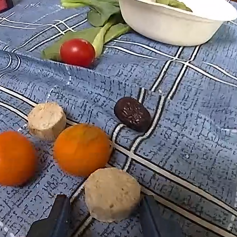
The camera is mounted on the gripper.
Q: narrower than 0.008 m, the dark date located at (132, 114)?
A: no
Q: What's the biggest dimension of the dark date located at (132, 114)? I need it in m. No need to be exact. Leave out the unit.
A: 0.03
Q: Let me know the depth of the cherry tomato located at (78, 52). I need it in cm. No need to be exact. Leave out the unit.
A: 19
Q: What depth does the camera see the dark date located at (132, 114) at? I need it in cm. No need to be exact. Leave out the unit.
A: 15
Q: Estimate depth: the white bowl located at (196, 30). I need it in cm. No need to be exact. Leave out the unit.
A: 19
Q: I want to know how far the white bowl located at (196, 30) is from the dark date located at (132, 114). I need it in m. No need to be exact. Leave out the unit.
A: 0.12
